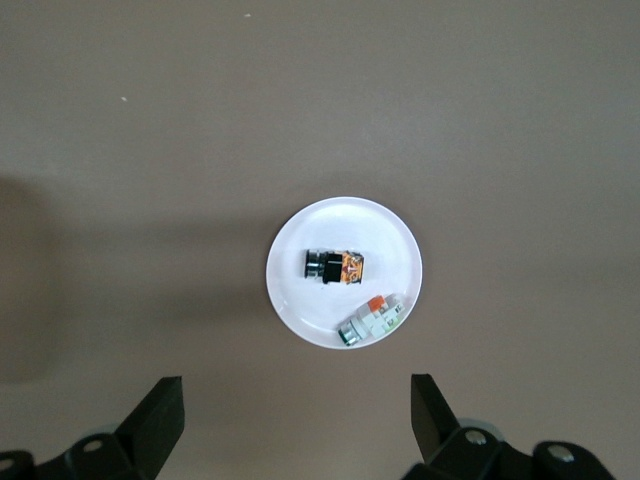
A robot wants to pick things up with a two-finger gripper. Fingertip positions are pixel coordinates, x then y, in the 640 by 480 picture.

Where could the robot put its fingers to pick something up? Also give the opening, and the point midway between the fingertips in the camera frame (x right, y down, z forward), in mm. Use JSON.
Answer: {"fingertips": [[331, 287], [334, 242]], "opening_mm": 56, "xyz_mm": [13, 28, 465]}

